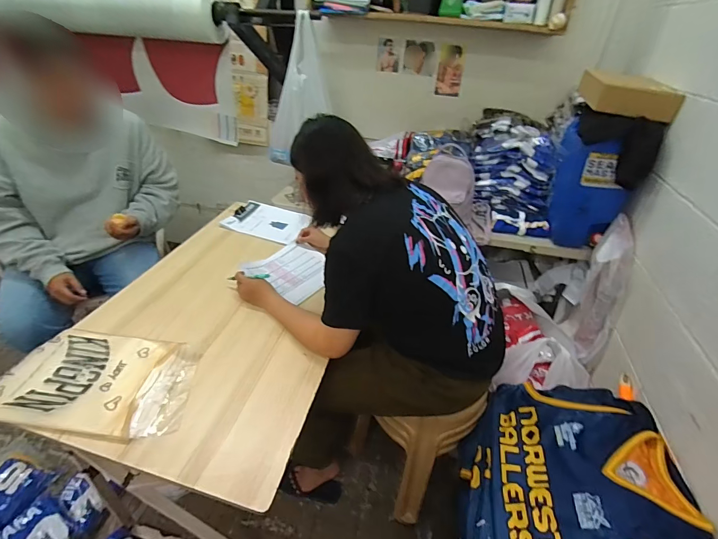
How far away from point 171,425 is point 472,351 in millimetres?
637

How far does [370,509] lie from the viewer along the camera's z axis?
121.9 centimetres

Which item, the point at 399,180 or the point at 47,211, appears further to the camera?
the point at 47,211

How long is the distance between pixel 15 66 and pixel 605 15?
81.95 inches

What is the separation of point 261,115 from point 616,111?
1.498 m

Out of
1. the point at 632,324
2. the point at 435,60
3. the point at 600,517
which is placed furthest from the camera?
the point at 435,60

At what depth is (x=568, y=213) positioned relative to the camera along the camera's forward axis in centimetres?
120.6

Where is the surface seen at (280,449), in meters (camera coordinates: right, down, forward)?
(-0.153, 0.349, 0.710)

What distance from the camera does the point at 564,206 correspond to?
3.978 feet

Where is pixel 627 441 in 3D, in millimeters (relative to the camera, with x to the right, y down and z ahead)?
(593, 380, 809)

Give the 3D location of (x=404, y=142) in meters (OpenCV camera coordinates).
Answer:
(0.205, -0.568, 1.640)

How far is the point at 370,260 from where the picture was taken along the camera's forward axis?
775 millimetres

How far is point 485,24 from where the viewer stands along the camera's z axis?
4.077 feet

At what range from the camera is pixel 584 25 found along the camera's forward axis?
1.383 meters

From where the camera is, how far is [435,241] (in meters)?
0.762

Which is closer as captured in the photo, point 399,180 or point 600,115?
point 399,180

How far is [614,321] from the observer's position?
1106mm

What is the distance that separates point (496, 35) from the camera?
1.385 meters

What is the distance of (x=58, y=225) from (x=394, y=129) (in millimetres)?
1369

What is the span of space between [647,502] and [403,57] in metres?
1.620

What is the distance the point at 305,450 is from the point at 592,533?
0.709 metres

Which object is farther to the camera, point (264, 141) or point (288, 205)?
point (264, 141)

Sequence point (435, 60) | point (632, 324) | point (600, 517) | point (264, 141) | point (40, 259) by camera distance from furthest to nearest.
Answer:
point (264, 141), point (435, 60), point (40, 259), point (632, 324), point (600, 517)
